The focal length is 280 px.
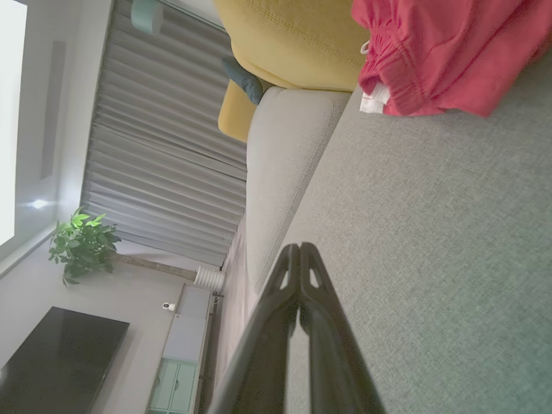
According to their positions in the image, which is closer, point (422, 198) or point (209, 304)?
point (422, 198)

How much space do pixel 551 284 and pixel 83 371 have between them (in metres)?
3.039

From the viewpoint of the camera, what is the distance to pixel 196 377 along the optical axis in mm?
2342

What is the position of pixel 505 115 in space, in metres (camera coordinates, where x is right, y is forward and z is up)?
(0.122, 0.143, 0.049)

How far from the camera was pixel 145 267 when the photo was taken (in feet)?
12.322

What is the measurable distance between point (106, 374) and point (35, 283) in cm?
138.5

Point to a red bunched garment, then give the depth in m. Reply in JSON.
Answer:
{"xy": [445, 52], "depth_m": 0.136}

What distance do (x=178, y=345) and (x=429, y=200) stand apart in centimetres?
289.1

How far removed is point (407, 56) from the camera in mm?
148

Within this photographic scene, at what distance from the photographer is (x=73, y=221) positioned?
11.083ft

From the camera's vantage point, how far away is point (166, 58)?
11.283 ft

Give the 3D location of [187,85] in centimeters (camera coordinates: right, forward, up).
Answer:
(-104.7, 355.4, 143.8)

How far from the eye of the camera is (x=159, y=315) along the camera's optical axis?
10.411 feet

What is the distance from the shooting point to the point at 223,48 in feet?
11.240

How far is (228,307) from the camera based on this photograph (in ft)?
9.313

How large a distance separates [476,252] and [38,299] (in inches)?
147.04

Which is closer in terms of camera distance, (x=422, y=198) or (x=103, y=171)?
(x=422, y=198)

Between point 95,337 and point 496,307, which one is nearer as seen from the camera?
point 496,307
